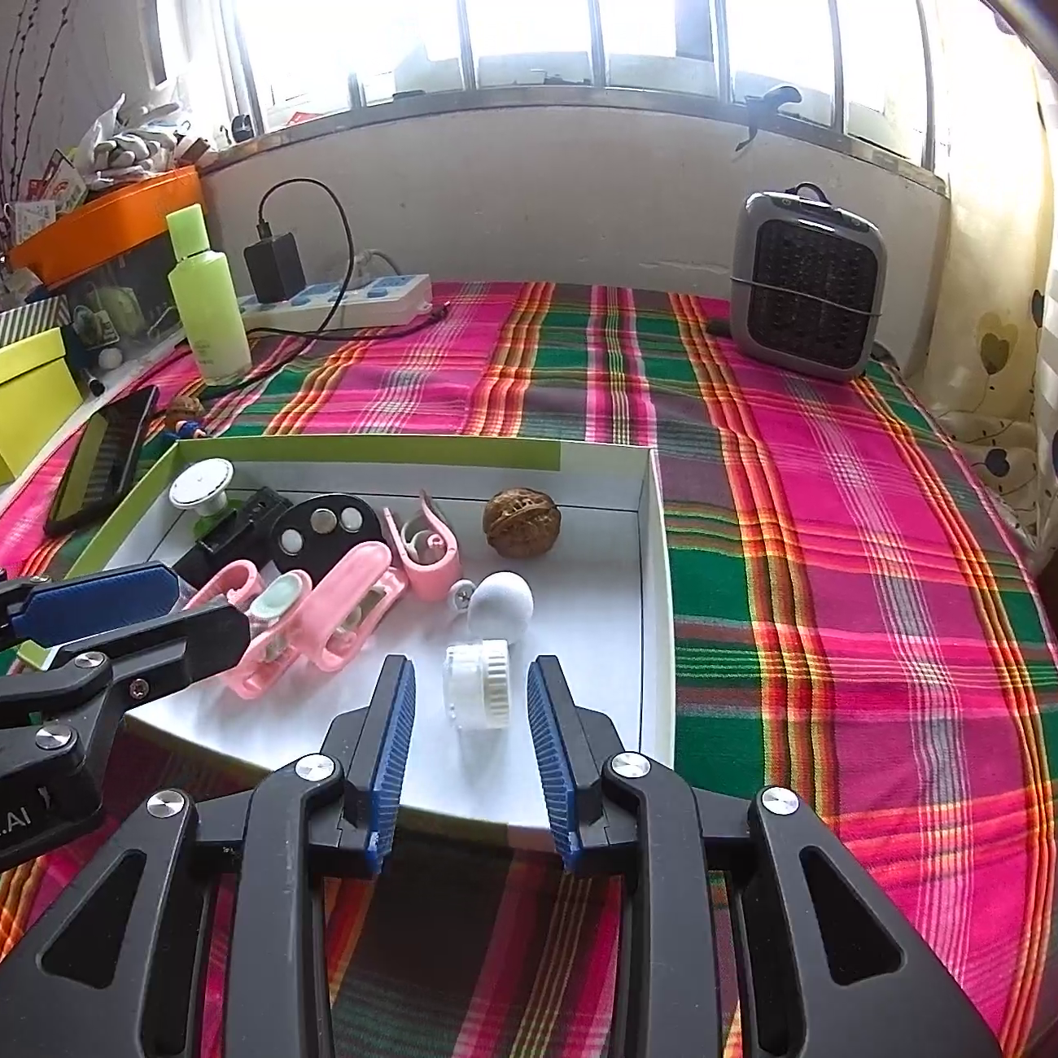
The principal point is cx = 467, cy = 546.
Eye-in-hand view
Measured from the camera, what are the coordinates of the white lid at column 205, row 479 along x right, y down, z forward? Please use inches. [-4.8, -1.2, 8.3]
Give me the signed offset of the walnut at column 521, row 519 from the camera along each of the axes x right, y down, z forward, in inches. [0.8, -0.4, 7.3]
